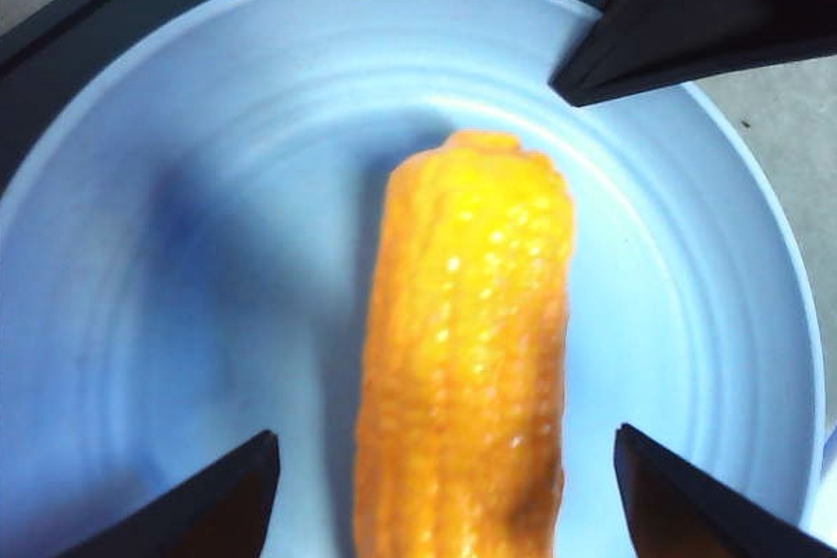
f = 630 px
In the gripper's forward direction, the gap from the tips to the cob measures 2.8 cm.
